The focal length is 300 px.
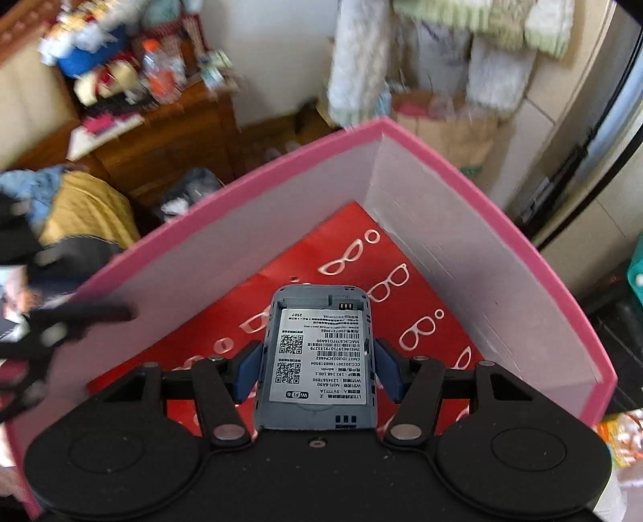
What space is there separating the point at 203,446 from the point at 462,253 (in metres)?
0.161

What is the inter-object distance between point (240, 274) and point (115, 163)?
70.1 cm

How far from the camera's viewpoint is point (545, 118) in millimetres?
586

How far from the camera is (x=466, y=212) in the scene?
0.468 feet

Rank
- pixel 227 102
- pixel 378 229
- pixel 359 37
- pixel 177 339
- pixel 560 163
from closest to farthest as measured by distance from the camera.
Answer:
pixel 177 339, pixel 378 229, pixel 359 37, pixel 227 102, pixel 560 163

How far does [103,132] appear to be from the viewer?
532 mm

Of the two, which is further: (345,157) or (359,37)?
(359,37)

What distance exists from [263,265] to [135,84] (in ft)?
2.527

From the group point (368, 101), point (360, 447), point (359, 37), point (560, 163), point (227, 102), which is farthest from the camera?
point (560, 163)

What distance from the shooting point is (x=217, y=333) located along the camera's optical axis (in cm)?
19.1

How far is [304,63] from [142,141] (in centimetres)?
73.8

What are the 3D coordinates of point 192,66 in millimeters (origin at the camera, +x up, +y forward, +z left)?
(564, 590, 326)

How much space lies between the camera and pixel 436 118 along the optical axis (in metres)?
0.648

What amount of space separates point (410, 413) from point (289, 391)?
57 millimetres

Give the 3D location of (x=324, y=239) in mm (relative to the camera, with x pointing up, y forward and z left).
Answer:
(29, 212, -5)

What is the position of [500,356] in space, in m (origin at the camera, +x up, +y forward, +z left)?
(-0.052, 0.173, -0.127)

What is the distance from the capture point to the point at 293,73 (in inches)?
39.17

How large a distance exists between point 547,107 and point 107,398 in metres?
1.023

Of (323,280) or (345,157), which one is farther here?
(323,280)

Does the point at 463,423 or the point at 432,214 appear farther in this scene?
the point at 432,214

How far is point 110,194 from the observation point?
64.9 centimetres

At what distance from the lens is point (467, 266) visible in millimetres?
163

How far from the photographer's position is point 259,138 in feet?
3.849
